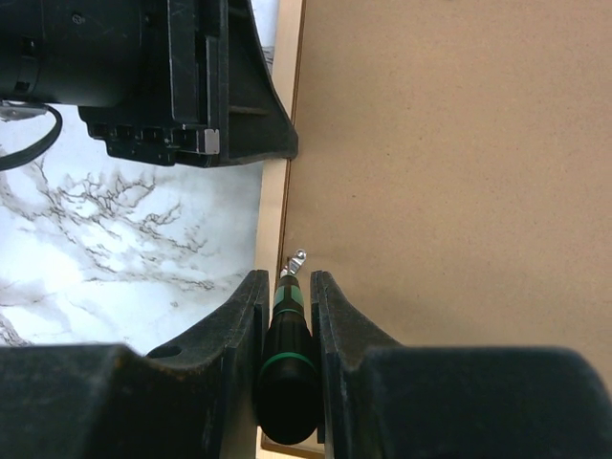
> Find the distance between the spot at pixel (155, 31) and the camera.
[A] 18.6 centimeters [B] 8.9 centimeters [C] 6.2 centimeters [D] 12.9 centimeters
[D] 12.9 centimeters
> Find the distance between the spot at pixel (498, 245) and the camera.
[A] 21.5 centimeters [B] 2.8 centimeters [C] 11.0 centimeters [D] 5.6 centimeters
[A] 21.5 centimeters
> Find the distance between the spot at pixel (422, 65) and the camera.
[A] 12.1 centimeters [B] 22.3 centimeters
[B] 22.3 centimeters
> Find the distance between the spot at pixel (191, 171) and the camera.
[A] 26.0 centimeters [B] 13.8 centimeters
[A] 26.0 centimeters
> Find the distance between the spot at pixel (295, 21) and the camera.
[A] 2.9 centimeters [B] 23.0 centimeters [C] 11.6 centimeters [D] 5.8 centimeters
[B] 23.0 centimeters
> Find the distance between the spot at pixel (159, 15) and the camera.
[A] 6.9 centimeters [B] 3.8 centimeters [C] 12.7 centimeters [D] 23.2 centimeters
[C] 12.7 centimeters
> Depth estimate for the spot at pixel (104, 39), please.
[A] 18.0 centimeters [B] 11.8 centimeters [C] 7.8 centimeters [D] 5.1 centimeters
[B] 11.8 centimeters
